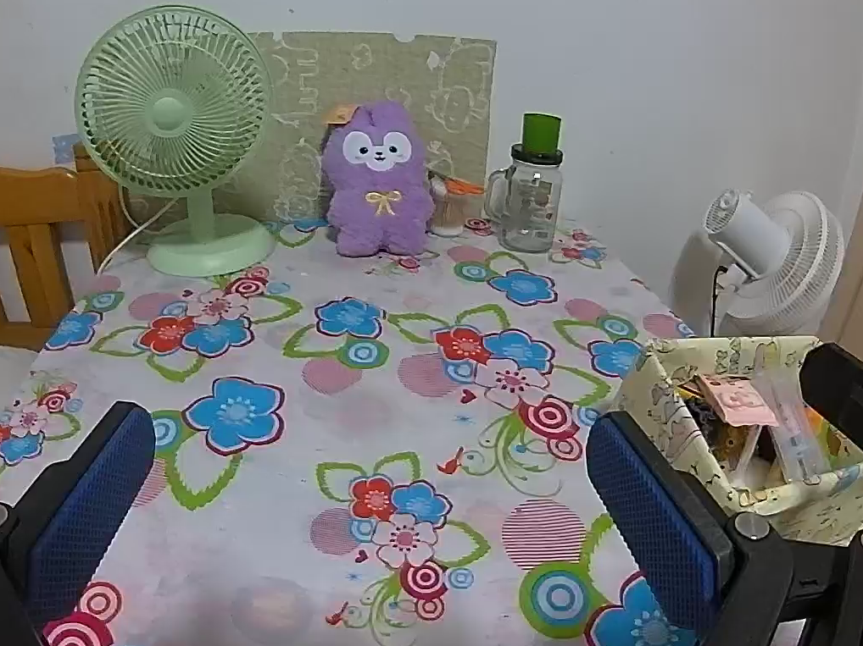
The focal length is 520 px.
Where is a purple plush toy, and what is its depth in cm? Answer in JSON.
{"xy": [373, 157], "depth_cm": 67.1}
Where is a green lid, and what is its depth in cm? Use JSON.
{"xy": [538, 126], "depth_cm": 64.2}
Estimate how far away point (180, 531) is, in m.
0.291
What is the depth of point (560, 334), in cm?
51.3
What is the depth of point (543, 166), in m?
0.654
